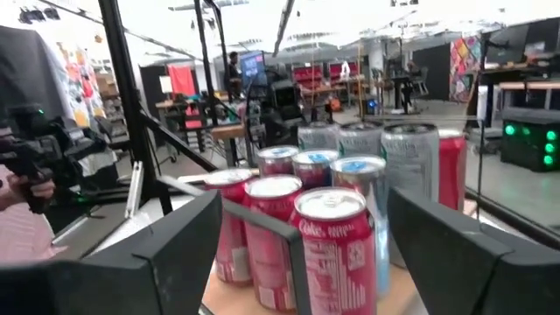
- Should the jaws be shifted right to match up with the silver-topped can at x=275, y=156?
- no
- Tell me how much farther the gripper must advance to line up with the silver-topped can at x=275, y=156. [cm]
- ~21.5 centimeters
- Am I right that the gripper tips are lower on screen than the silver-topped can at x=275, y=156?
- yes
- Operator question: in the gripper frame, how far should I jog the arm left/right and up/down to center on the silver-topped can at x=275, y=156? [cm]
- 1.6 centimeters to the left; 5.9 centimeters down
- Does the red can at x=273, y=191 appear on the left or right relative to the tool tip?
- left
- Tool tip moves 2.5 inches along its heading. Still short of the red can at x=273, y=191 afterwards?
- yes
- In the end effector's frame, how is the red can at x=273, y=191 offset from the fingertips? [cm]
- 1.6 centimeters to the left; 6.3 centimeters down; 13.5 centimeters forward
